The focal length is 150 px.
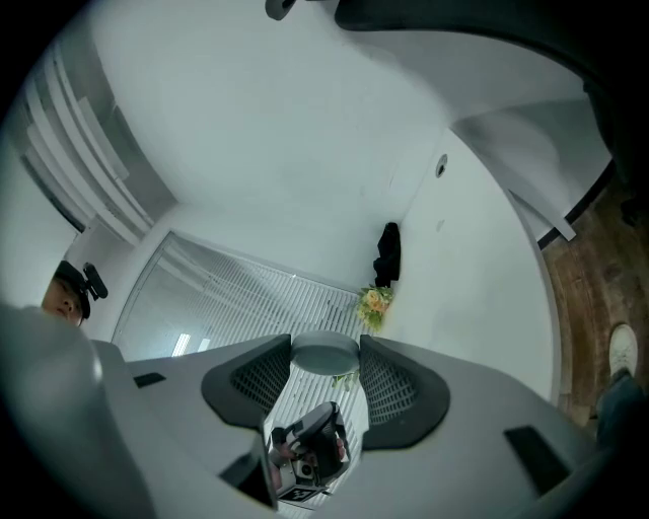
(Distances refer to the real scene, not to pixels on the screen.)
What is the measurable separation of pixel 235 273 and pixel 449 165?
0.996 metres

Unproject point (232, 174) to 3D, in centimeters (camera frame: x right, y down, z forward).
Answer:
(-49.3, -45.9, 68.1)

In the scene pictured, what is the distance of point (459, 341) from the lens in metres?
0.151

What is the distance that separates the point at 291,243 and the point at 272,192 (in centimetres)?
29.0

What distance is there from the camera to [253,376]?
0.064 meters

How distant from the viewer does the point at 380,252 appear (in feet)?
2.290

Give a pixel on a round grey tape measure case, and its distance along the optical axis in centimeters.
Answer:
(325,357), 10.1 centimeters

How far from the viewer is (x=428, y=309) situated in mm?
260

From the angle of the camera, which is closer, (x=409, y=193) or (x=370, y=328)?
(x=409, y=193)

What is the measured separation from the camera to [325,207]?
2.324 feet

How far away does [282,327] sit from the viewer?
656mm

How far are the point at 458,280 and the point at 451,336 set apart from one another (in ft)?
0.279

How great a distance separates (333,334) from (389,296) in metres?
0.437

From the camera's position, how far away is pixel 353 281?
70.7 centimetres

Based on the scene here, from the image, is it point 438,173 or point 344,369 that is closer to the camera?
point 344,369

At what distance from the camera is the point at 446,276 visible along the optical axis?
22.9 centimetres

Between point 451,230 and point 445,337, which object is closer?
point 445,337

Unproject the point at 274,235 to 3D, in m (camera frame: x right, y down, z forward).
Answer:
(-0.296, -0.147, 0.853)
